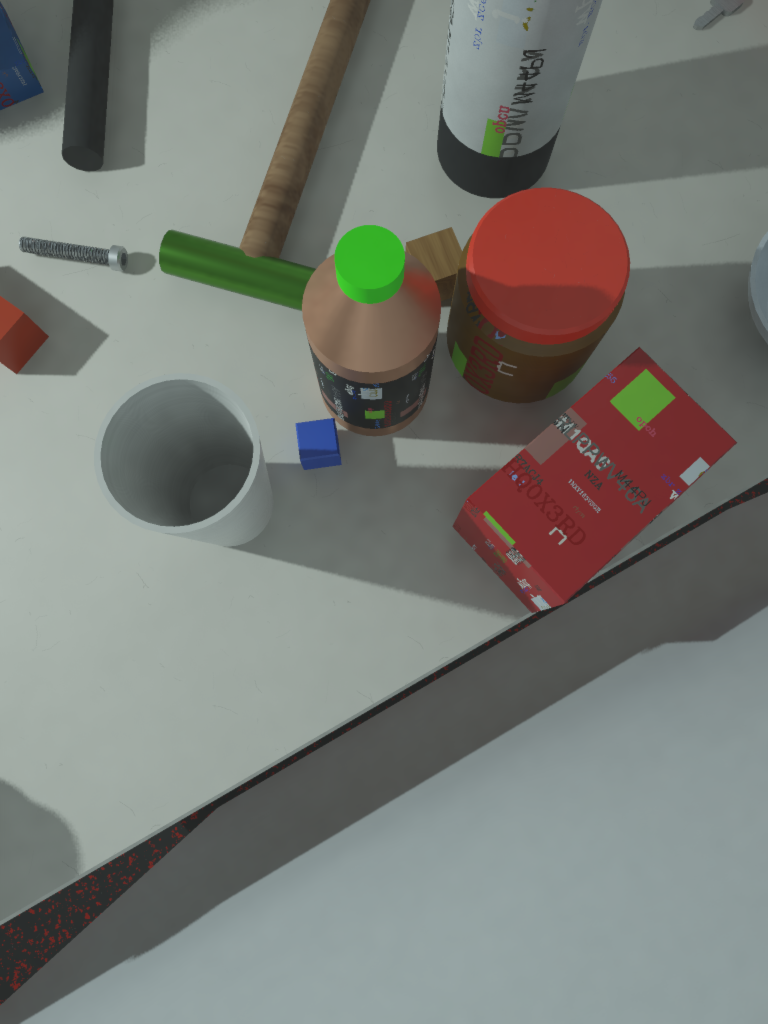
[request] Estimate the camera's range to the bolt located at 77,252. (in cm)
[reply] about 45.6 cm
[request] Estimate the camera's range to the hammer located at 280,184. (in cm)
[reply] about 45.0 cm
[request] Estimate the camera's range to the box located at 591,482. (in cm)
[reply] about 35.7 cm
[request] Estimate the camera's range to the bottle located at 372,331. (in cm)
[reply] about 32.9 cm
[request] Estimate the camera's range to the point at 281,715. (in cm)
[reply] about 41.2 cm
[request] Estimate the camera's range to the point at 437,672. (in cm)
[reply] about 126.7 cm
